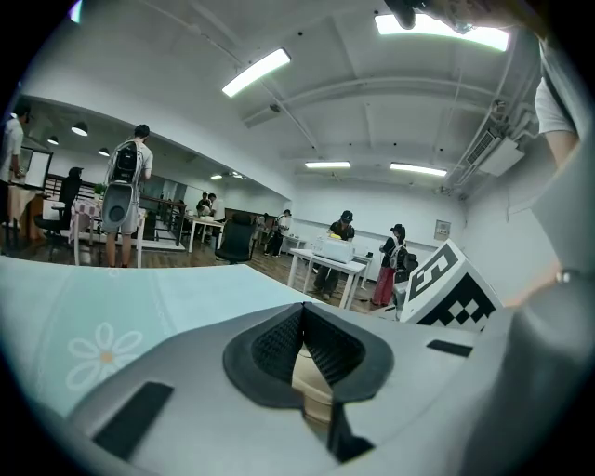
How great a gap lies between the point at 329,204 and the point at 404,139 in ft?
9.129

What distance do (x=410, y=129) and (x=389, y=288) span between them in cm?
314.7

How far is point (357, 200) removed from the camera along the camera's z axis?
4.044m

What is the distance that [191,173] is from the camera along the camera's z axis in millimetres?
4166

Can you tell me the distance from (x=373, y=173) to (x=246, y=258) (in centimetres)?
388.6

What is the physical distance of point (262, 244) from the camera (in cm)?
546.9

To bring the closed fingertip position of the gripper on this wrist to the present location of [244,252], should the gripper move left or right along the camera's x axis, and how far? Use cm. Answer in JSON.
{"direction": "left", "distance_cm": 92.3}

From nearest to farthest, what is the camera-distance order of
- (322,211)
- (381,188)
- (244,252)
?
(244,252) → (381,188) → (322,211)

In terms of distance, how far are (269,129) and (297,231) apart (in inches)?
132.60

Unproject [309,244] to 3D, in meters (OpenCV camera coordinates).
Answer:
(0.316, 0.332, 4.749)

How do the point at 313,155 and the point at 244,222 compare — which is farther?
the point at 313,155

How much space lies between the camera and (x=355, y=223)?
4052 millimetres

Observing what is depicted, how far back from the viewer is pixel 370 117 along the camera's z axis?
78.44 inches

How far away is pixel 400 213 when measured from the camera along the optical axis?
134.84 inches

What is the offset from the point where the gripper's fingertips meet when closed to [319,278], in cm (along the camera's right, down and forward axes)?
(34.8, 73.9, 237.4)

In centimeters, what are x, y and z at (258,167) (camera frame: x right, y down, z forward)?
(-117.2, -193.5, 369.7)

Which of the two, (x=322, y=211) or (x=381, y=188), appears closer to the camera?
(x=381, y=188)

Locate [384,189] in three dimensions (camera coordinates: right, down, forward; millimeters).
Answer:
(2489, -1360, 3655)

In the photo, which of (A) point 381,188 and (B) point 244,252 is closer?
(B) point 244,252

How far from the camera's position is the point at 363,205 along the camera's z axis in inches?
155.84

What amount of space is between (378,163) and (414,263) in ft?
8.482

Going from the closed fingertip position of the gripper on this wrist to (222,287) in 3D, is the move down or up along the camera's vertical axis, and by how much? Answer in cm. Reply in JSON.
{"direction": "down", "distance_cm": 12.2}

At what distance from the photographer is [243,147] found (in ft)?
10.139

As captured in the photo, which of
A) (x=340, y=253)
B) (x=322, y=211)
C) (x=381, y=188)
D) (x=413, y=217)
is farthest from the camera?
(x=322, y=211)

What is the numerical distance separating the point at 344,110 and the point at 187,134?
122.12 inches

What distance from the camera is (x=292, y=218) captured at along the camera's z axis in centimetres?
519.1

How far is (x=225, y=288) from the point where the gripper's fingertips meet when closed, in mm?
415
